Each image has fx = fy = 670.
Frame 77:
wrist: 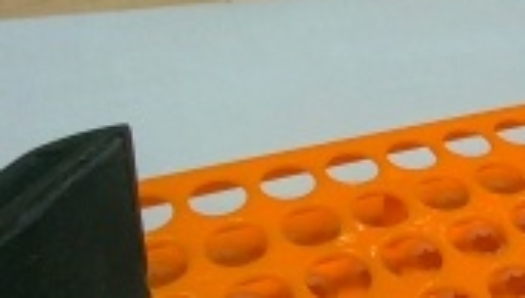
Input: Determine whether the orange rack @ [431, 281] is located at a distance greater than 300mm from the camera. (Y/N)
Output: N
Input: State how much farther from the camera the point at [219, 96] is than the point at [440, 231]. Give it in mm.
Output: 157mm
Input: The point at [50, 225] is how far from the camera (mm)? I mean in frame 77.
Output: 76mm
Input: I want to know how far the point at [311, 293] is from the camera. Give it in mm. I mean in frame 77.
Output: 182mm
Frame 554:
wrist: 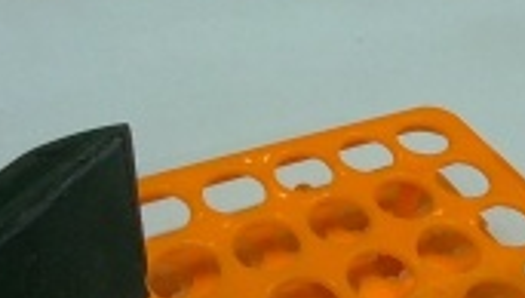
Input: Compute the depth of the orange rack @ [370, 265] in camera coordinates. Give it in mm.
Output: 184mm
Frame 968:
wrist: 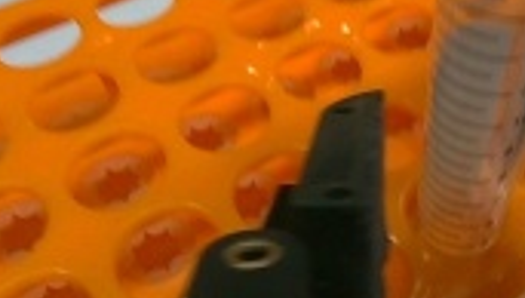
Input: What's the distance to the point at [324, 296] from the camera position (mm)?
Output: 77mm
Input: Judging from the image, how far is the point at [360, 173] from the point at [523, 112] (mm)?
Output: 25mm
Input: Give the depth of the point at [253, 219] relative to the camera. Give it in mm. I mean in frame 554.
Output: 191mm
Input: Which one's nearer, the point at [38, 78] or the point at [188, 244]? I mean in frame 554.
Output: The point at [188, 244]
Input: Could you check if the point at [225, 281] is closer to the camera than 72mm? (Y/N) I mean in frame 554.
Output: N
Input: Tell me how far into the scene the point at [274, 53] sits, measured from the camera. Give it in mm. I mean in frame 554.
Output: 347mm
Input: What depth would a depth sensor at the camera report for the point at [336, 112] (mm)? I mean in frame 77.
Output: 340mm
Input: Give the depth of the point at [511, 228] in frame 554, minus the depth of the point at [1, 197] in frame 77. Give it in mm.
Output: 130mm
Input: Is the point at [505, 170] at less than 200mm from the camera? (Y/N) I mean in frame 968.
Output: Y
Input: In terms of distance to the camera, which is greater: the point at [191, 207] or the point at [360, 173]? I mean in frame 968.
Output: The point at [191, 207]
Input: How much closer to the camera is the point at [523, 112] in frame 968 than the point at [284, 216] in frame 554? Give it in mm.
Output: 107mm
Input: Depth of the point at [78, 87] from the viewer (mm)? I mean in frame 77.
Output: 365mm
